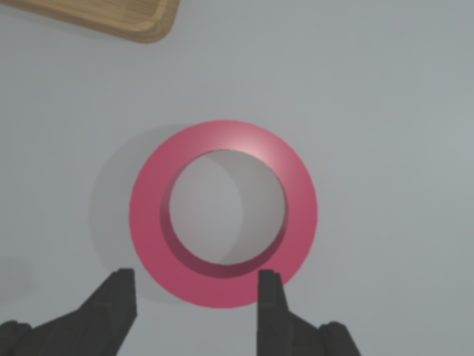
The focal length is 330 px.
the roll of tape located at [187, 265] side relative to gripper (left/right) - Left.
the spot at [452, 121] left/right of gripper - Right.
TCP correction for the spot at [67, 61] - 0.103 m to the left / 0.087 m up.
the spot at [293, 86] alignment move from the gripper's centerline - 0.045 m to the right / 0.070 m up.
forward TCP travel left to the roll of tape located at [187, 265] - 0.070 m.
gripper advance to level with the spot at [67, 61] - 0.116 m.
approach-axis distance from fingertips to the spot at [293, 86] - 0.119 m.
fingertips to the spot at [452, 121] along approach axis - 0.119 m.
